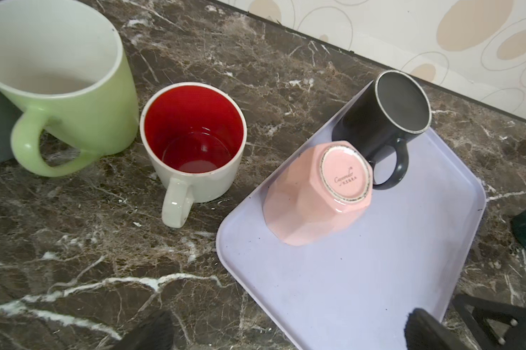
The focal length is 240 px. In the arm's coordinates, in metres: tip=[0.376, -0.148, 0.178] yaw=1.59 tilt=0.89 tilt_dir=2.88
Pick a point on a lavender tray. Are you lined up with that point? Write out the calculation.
Lavender tray: pixel (339, 290)
Going straight down, the gripper lands at: (230, 306)
Gap right in the picture ≈ 0.122 m
Gap up in the picture ≈ 0.014 m
Picture right, in the arm's axes = (cos(yaw), sin(yaw)) = (cos(1.59), sin(1.59)) = (-0.019, 1.000)
Picture up, in the arm's axes = (-sin(yaw), cos(yaw)) = (-1.000, -0.019)
Move = gap right × picture right + gap up × picture up = 0.122 × (-0.019, 1.000) + 0.014 × (-1.000, -0.019) = (-0.016, 0.122) m
New position = tip + move = (0.376, -0.148) + (-0.016, 0.122) = (0.360, -0.026) m
Distance to move = √((-0.016)² + 0.122²) = 0.123 m
Lined up (within 0.02 m)? 0.123 ≥ 0.02, so no
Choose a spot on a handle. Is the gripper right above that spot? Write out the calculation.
Handle: pixel (178, 201)
Going straight down, the gripper lands at: (230, 306)
Gap right in the picture ≈ -0.057 m
Gap up in the picture ≈ 0.076 m
Picture right, in the arm's axes = (cos(yaw), sin(yaw)) = (cos(1.59), sin(1.59)) = (-0.019, 1.000)
Picture up, in the arm's axes = (-sin(yaw), cos(yaw)) = (-1.000, -0.019)
Move = gap right × picture right + gap up × picture up = -0.057 × (-0.019, 1.000) + 0.076 × (-1.000, -0.019) = (-0.075, -0.058) m
New position = tip + move = (0.376, -0.148) + (-0.075, -0.058) = (0.301, -0.206) m
Distance to move = √((-0.075)² + (-0.058)²) = 0.095 m
Lined up (within 0.02 m)? 0.095 ≥ 0.02, so no
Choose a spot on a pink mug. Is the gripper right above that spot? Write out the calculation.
Pink mug: pixel (317, 199)
Going straight down, the gripper lands at: (230, 306)
Gap right in the picture ≈ 0.047 m
Gap up in the picture ≈ 0.076 m
Picture right, in the arm's axes = (cos(yaw), sin(yaw)) = (cos(1.59), sin(1.59)) = (-0.019, 1.000)
Picture up, in the arm's axes = (-sin(yaw), cos(yaw)) = (-1.000, -0.019)
Move = gap right × picture right + gap up × picture up = 0.047 × (-0.019, 1.000) + 0.076 × (-1.000, -0.019) = (-0.077, 0.046) m
New position = tip + move = (0.376, -0.148) + (-0.077, 0.046) = (0.299, -0.102) m
Distance to move = √((-0.077)² + 0.046²) = 0.090 m
Lined up (within 0.02 m)? 0.090 ≥ 0.02, so no
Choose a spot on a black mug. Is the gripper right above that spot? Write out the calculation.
Black mug: pixel (388, 116)
Going straight down, the gripper lands at: (230, 306)
Gap right in the picture ≈ 0.139 m
Gap up in the picture ≈ 0.176 m
Picture right, in the arm's axes = (cos(yaw), sin(yaw)) = (cos(1.59), sin(1.59)) = (-0.019, 1.000)
Picture up, in the arm's axes = (-sin(yaw), cos(yaw)) = (-1.000, -0.019)
Move = gap right × picture right + gap up × picture up = 0.139 × (-0.019, 1.000) + 0.176 × (-1.000, -0.019) = (-0.179, 0.136) m
New position = tip + move = (0.376, -0.148) + (-0.179, 0.136) = (0.197, -0.012) m
Distance to move = √((-0.179)² + 0.136²) = 0.225 m
Lined up (within 0.02 m)? 0.225 ≥ 0.02, so no
